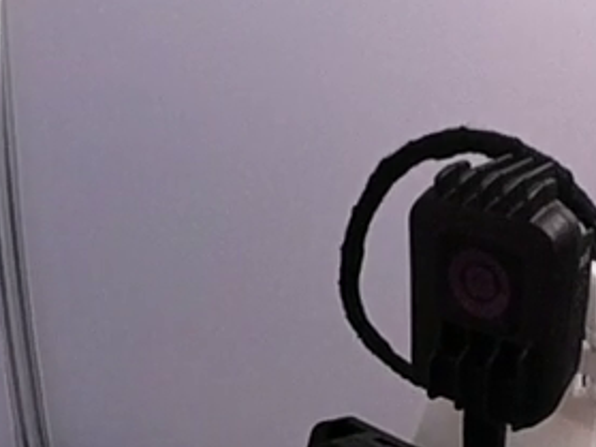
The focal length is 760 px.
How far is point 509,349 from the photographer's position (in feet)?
0.49

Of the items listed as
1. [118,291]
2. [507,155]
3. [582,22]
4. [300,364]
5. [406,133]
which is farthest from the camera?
[118,291]

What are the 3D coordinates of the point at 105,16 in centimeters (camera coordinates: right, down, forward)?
(-20.0, -22.4, 76.7)

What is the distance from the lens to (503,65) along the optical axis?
2.079ft

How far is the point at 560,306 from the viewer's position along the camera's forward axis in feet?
0.46

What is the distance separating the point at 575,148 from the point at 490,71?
99 mm

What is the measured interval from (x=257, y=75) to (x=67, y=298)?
13.53 inches

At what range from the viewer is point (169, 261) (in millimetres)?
785

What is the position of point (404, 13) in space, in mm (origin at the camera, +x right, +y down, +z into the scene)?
(96, -188, 659)

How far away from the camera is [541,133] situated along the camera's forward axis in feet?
2.07

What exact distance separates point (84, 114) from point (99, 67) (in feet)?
0.18

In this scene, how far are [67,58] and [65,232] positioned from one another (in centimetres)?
19.5

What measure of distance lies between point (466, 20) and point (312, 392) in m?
0.39

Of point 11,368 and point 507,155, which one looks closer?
point 507,155

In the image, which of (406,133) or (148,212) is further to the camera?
(148,212)

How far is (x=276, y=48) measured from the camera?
707 mm

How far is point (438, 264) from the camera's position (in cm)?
15.4

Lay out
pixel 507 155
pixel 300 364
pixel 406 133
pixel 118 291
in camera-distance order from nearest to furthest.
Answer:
1. pixel 507 155
2. pixel 406 133
3. pixel 300 364
4. pixel 118 291

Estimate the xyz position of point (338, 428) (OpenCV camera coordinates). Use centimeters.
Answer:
(1.2, 5.7, 20.5)

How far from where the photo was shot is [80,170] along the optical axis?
2.653ft

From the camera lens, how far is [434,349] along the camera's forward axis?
0.16 m

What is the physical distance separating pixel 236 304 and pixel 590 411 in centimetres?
61.1

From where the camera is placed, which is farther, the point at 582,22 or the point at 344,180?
the point at 344,180
